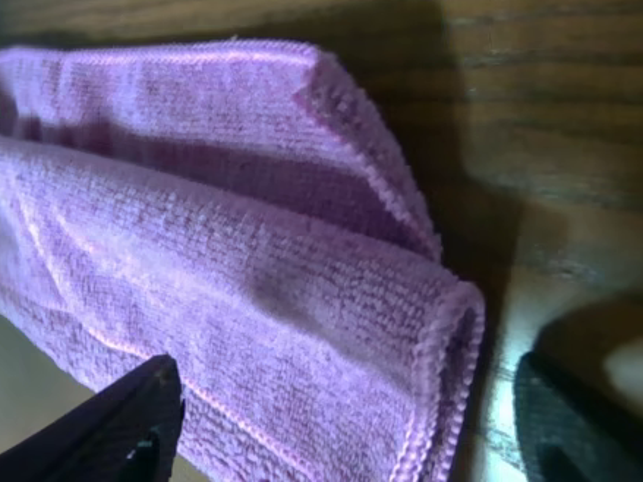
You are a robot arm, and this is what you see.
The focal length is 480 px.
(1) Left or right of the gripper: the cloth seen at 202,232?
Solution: left
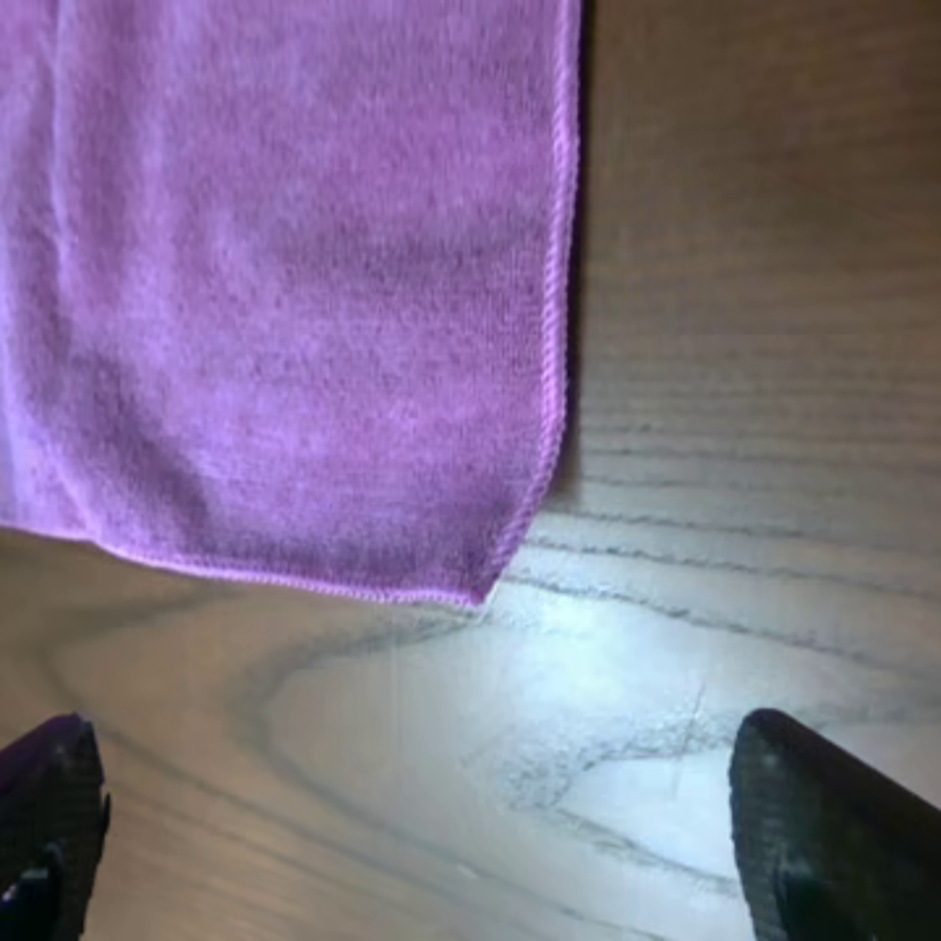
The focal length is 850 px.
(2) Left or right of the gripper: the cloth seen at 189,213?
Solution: left
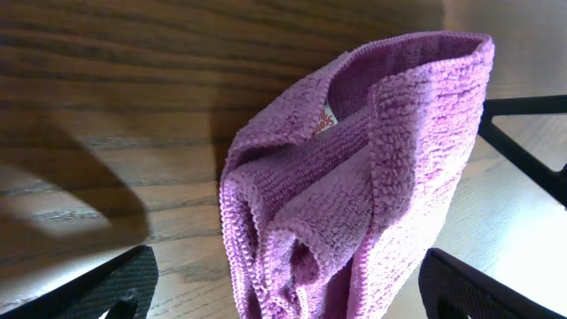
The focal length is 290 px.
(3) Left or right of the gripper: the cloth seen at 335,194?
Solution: right
